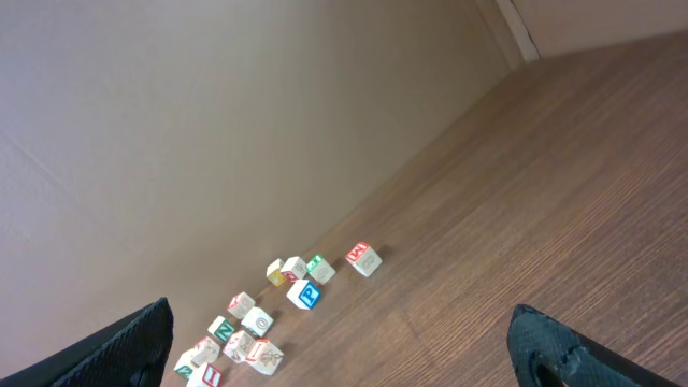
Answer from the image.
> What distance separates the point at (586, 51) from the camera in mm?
~547 millimetres
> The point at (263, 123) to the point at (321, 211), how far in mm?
~188 millimetres
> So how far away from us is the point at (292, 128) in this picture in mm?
~593 millimetres
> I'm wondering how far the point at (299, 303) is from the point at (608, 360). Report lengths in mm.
~462 millimetres
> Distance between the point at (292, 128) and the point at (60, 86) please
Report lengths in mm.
~335 millimetres
